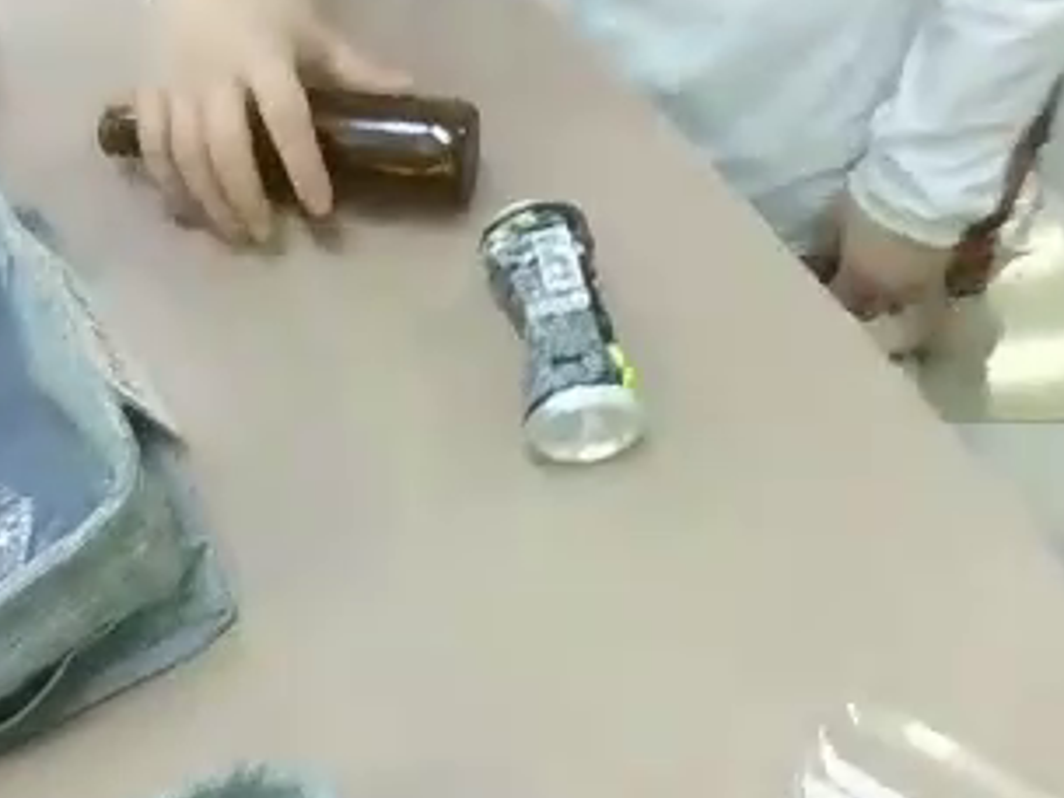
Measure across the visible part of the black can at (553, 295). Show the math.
True span ≈ 11.7 cm
Endpoints: (531, 205), (594, 460)
Apparent span = √((594 - 531)² + (460 - 205)²) = 263 px
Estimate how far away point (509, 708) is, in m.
0.486
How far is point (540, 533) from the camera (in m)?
0.523
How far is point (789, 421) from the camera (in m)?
0.533
